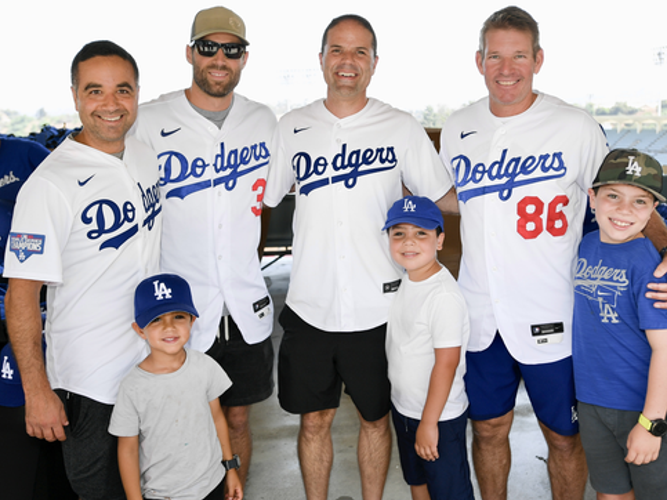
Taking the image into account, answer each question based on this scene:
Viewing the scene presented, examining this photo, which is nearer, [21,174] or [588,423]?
[588,423]

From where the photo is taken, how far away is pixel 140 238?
6.98ft

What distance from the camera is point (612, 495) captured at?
2096mm

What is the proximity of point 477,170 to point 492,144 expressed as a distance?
0.11m

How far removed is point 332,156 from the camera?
8.07 ft

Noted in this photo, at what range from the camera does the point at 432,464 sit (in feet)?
7.39

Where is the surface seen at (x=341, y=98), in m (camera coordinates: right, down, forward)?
(0.03, -0.59, 2.48)

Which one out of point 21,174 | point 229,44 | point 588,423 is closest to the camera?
point 588,423

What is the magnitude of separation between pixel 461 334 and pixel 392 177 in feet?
2.24

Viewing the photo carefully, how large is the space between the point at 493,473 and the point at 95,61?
2.02 meters

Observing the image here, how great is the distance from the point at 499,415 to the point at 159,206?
1.46 m

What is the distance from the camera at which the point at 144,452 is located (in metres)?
2.08

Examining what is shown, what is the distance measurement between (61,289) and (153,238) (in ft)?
1.09

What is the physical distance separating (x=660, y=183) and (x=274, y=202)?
1430 millimetres

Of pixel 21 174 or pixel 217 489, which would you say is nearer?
pixel 217 489

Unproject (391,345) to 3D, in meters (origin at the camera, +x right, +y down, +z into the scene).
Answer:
(0.21, 0.35, 2.35)

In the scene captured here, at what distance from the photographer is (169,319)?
6.66ft

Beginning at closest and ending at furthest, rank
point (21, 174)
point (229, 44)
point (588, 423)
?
point (588, 423), point (229, 44), point (21, 174)

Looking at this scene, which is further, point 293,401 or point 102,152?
point 293,401

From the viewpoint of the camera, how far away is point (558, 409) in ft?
7.58

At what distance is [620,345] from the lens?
6.50 ft

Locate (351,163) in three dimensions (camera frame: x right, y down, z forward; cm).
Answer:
(7, -33, 245)

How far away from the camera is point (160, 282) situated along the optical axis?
2.03 meters
